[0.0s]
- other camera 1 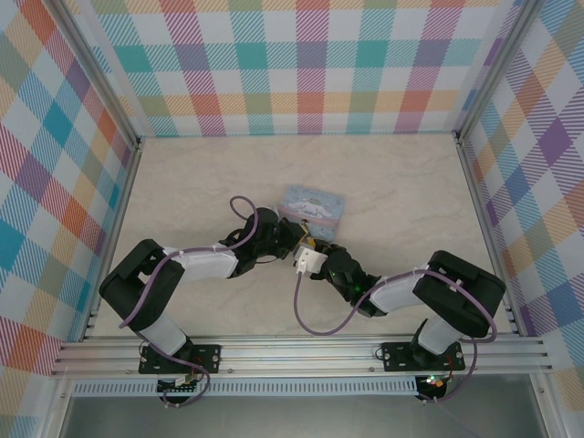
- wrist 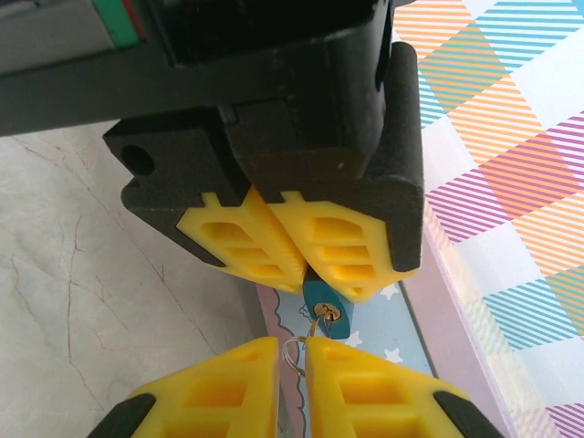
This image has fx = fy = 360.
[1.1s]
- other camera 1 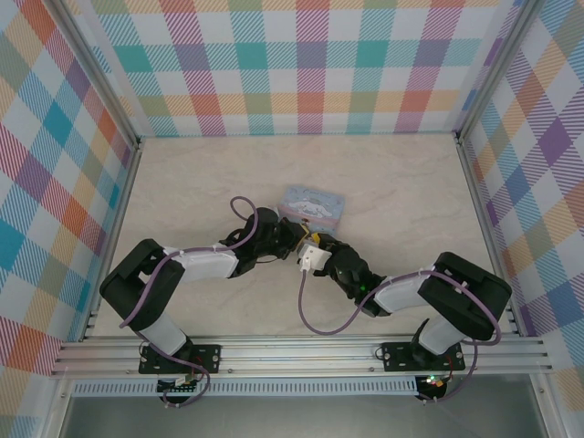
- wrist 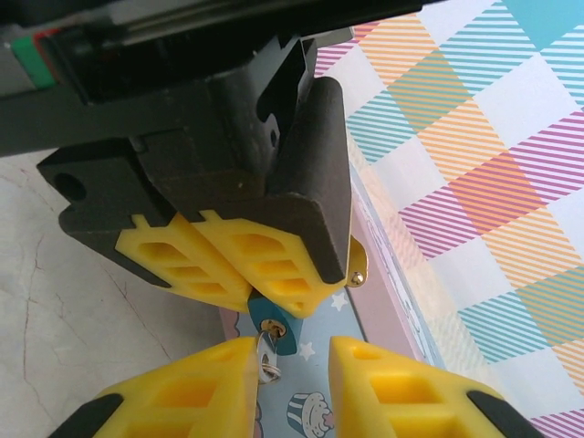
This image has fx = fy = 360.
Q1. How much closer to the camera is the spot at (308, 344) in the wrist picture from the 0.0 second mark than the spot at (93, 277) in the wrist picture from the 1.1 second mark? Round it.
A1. 8 centimeters

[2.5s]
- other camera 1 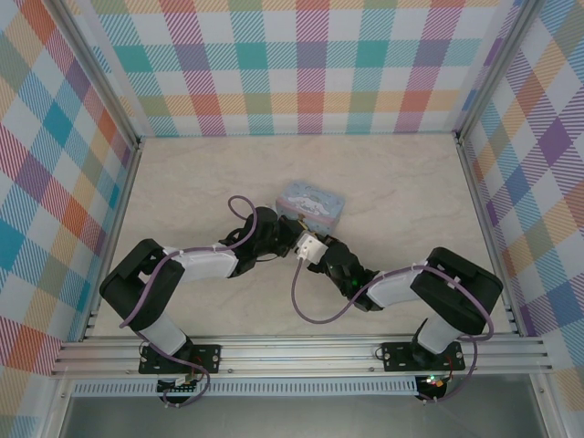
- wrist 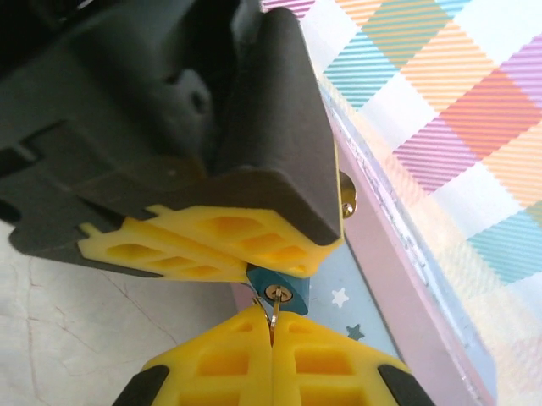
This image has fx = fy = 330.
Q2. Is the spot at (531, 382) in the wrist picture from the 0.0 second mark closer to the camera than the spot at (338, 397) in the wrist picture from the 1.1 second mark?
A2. no

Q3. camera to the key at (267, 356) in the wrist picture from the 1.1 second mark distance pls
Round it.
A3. 10 centimeters

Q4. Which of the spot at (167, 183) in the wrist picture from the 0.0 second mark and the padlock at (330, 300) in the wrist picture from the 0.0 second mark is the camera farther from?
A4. the padlock at (330, 300) in the wrist picture from the 0.0 second mark

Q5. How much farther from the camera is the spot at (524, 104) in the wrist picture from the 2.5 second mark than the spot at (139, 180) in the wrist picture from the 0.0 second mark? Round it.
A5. 36 centimeters

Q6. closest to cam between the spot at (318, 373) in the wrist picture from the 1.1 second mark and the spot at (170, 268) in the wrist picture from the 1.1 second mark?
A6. the spot at (170, 268) in the wrist picture from the 1.1 second mark

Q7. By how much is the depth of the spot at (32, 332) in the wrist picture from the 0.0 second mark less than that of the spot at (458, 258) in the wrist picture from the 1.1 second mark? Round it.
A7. 41 centimeters

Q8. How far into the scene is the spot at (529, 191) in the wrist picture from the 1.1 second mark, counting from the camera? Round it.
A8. 48 centimeters

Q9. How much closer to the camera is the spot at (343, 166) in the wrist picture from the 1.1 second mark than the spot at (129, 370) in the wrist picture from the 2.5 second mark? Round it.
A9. 6 centimeters

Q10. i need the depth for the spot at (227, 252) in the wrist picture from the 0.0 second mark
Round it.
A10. 8 centimeters

